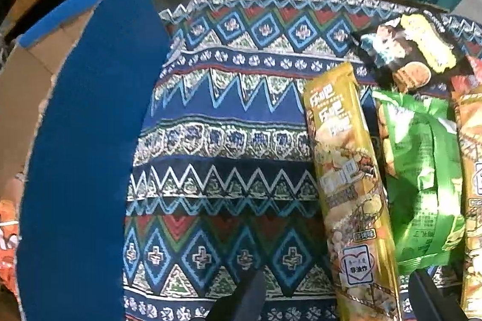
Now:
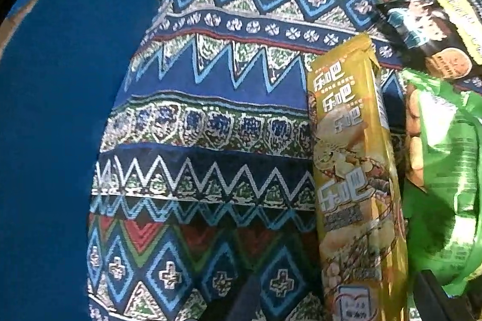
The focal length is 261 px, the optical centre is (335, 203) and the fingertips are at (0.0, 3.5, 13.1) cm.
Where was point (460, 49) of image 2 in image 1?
[421, 62]
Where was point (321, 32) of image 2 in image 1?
[308, 60]
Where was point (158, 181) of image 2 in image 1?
[190, 183]
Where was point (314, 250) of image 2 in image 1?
[317, 229]
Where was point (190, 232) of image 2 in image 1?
[218, 222]
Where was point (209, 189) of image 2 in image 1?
[232, 188]
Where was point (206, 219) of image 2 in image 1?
[230, 211]
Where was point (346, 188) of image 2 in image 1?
[343, 174]
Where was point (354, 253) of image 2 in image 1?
[353, 221]
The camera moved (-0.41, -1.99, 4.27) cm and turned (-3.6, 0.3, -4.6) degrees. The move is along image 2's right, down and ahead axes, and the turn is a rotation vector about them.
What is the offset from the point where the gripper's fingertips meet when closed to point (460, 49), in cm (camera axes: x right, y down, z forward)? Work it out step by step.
Match in image 1: (421, 62)
Lens distortion: too large to triangulate
Depth: about 14.7 cm
Right of the camera: about 9.0 cm
Down from the camera: about -11.0 cm
Offset = (right, down, depth) - fingertips = (9.0, -11.0, 14.7) - (0.0, 3.5, 13.1) = (9.0, -14.5, 1.6) cm
Between the fingers? no
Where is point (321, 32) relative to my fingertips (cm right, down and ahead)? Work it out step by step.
Match in image 1: (308, 60)
Lens distortion: too large to triangulate
Depth: about 15.6 cm
Right of the camera: about -1.0 cm
Down from the camera: about -12.2 cm
Offset = (right, down, depth) - fingertips = (-1.0, -12.2, 15.6) - (0.0, 3.5, 13.1) = (-1.0, -15.7, 2.5) cm
Between the fingers? no
